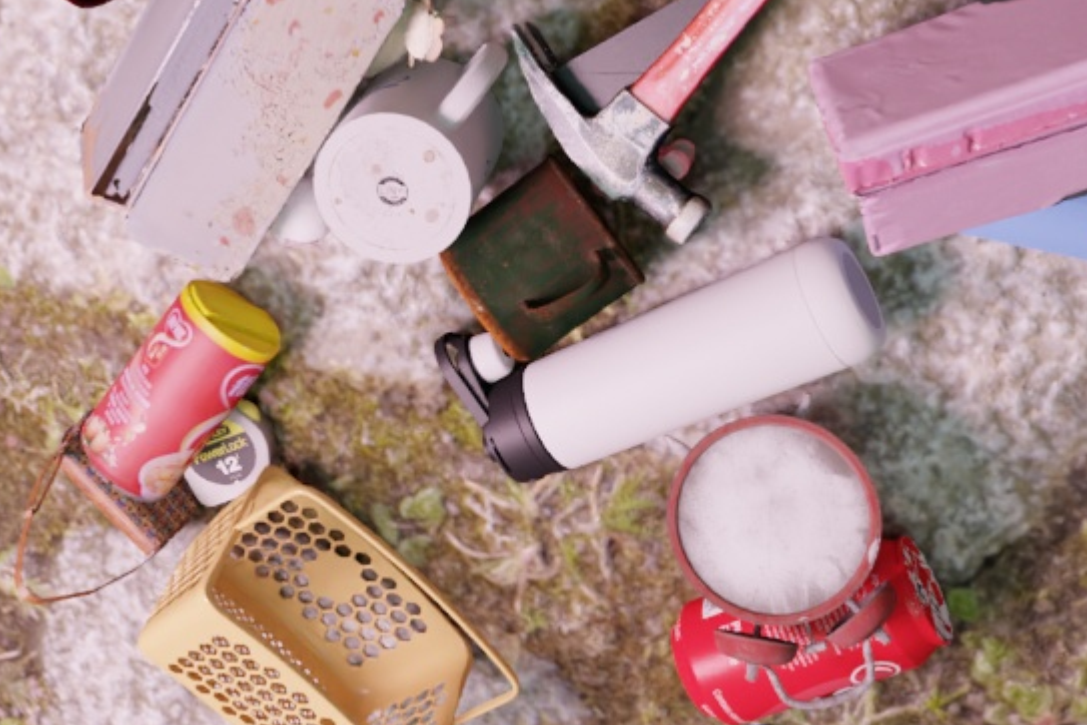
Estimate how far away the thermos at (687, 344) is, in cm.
100.8
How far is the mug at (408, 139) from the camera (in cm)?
97.7
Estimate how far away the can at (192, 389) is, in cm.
108.8
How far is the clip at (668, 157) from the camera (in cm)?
99.3
